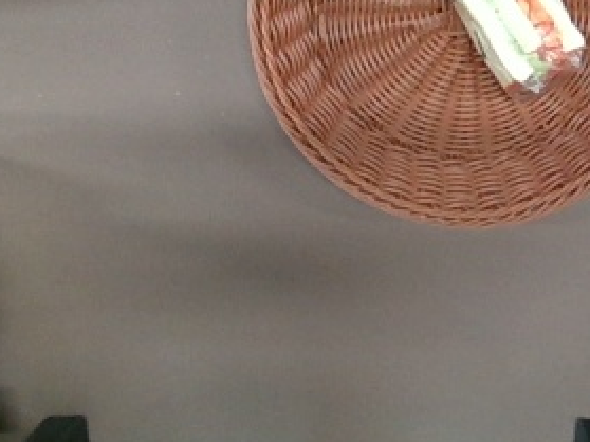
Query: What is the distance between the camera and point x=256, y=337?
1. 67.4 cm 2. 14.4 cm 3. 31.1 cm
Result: 1
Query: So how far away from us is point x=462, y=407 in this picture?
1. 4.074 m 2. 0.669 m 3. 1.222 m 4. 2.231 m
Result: 2
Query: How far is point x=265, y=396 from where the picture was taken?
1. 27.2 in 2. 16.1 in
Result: 1
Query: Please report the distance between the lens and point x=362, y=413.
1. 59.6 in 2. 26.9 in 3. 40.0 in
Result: 2
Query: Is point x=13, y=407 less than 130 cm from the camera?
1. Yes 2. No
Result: 1
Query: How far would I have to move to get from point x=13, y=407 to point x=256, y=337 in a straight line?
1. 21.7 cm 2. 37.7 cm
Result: 1
